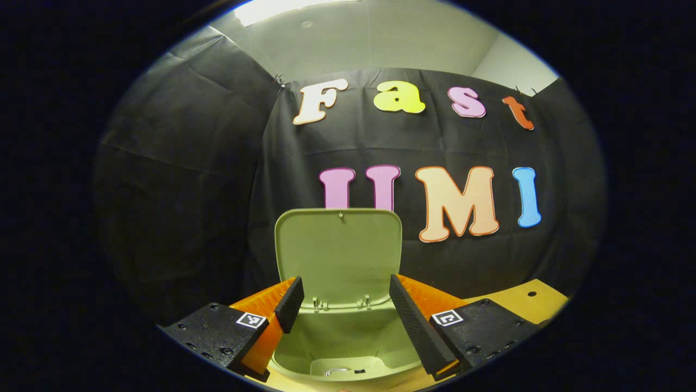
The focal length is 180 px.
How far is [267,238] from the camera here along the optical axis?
717mm

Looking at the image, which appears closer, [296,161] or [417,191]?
[417,191]

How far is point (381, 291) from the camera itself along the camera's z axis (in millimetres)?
253

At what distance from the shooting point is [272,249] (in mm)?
724

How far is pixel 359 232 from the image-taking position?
23.7cm

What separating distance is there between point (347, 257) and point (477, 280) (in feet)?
2.148

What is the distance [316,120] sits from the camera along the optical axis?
27.49 inches

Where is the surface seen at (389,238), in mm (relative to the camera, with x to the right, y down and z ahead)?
(60, 66, 246)

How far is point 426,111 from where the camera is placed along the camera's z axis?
0.605 metres

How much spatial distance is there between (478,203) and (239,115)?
3.325ft

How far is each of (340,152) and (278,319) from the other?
65.5 cm

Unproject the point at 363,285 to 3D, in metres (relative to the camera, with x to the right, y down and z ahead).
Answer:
(0.024, 0.156, 0.246)

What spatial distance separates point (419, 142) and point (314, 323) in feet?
2.285

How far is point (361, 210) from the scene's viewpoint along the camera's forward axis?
233 mm

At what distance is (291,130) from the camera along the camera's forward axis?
28.66 inches

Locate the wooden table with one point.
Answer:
(535, 302)

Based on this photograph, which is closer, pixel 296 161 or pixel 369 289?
pixel 369 289

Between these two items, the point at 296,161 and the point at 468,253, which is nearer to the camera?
the point at 468,253

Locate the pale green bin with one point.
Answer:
(340, 332)
